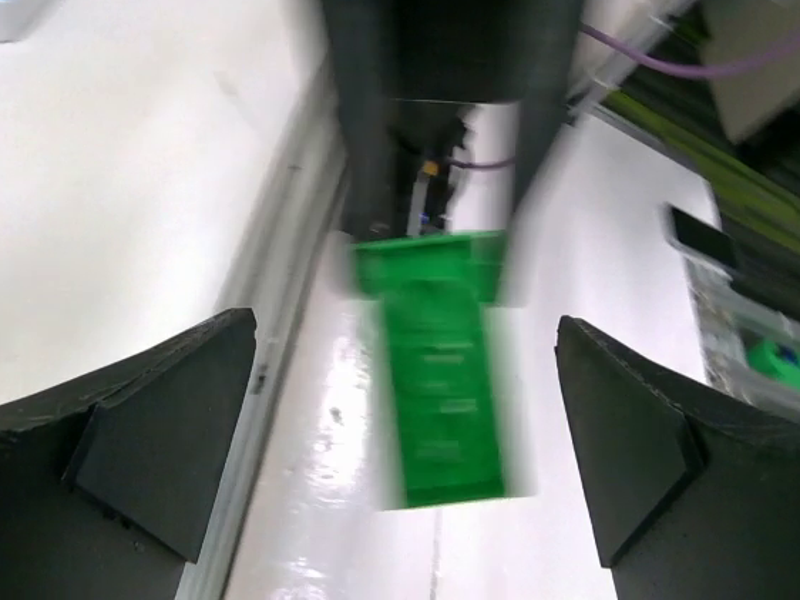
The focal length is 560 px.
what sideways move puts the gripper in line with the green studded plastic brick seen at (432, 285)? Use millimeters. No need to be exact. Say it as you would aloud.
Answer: Right by eight millimetres.
